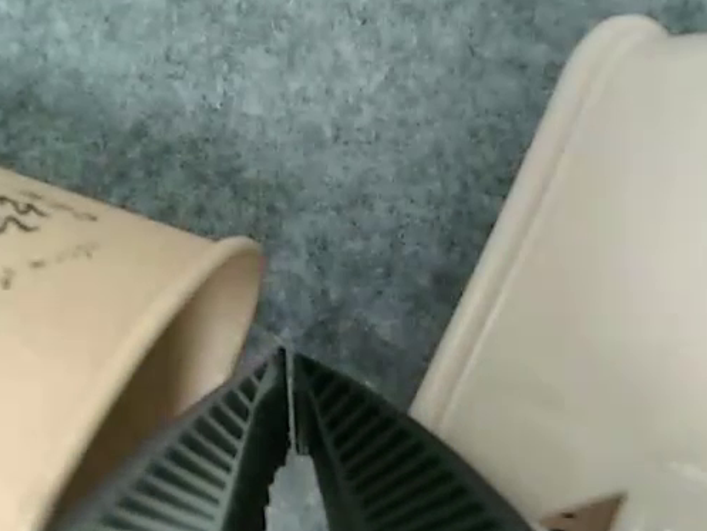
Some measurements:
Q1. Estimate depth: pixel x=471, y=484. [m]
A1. 0.086

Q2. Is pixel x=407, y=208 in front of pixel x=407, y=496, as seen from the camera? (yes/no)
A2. No.

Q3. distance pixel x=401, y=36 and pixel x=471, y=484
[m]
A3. 0.103

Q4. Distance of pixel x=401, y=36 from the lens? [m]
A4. 0.149

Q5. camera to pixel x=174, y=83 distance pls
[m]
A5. 0.145

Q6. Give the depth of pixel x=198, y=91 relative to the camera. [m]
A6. 0.145

